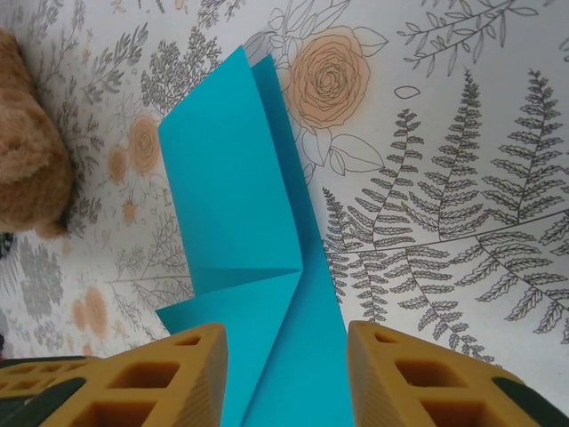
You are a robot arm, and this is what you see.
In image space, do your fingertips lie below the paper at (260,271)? Yes
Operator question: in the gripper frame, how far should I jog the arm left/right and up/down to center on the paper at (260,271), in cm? 1.3 centimeters to the left, 3.1 centimeters down
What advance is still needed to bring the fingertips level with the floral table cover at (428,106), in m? 0.057 meters
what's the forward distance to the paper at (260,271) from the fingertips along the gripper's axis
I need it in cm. 7.4 centimeters
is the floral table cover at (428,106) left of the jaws No
